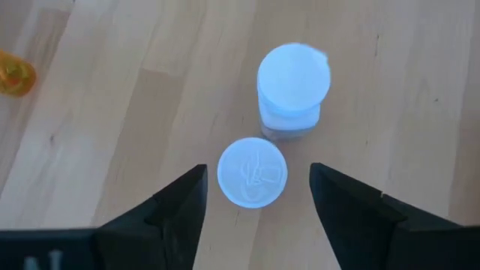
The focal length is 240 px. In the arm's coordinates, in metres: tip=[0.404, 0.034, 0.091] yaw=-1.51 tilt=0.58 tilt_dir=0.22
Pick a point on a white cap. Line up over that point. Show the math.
White cap: at (252, 172)
Where the gripper would land: (263, 177)
Error right in the picture ≈ -0.006 m
Error up in the picture ≈ 0.003 m
Picture right, in the arm's axes = (cos(yaw), sin(yaw)) = (cos(-1.51), sin(-1.51)) = (0.061, -0.998)
Picture up, in the arm's axes = (-sin(yaw), cos(yaw)) = (0.998, 0.061)
Move = error right × picture right + error up × picture up = -0.006 × (0.061, -0.998) + 0.003 × (0.998, 0.061) = (0.003, 0.006) m
Goal = tip + move = (0.404, 0.034) + (0.003, 0.006) = (0.407, 0.040) m
Length of the move = √(0.003² + 0.006²) = 0.007 m
Already lined up (within 0.02 m)? 0.007 < 0.02, so yes
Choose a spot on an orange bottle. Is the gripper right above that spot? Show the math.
Orange bottle: at (17, 70)
Where the gripper would land: (263, 177)
Error right in the picture ≈ -0.224 m
Error up in the picture ≈ 0.100 m
Picture right, in the arm's axes = (cos(yaw), sin(yaw)) = (cos(-1.51), sin(-1.51)) = (0.061, -0.998)
Picture up, in the arm's axes = (-sin(yaw), cos(yaw)) = (0.998, 0.061)
Move = error right × picture right + error up × picture up = -0.224 × (0.061, -0.998) + 0.100 × (0.998, 0.061) = (0.086, 0.230) m
Goal = tip + move = (0.404, 0.034) + (0.086, 0.230) = (0.490, 0.264) m
Length of the move = √(0.086² + 0.230²) = 0.246 m
Lined up (within 0.02 m)? 0.246 ≥ 0.02, so no
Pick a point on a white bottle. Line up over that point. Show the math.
White bottle: at (294, 70)
Where the gripper would land: (263, 177)
Error right in the picture ≈ 0.017 m
Error up in the picture ≈ 0.055 m
Picture right, in the arm's axes = (cos(yaw), sin(yaw)) = (cos(-1.51), sin(-1.51)) = (0.061, -0.998)
Picture up, in the arm's axes = (-sin(yaw), cos(yaw)) = (0.998, 0.061)
Move = error right × picture right + error up × picture up = 0.017 × (0.061, -0.998) + 0.055 × (0.998, 0.061) = (0.056, -0.014) m
Goal = tip + move = (0.404, 0.034) + (0.056, -0.014) = (0.460, 0.020) m
Length of the move = √(0.056² + (-0.014)²) = 0.058 m
Already lined up (within 0.02 m)? 0.058 ≥ 0.02, so no
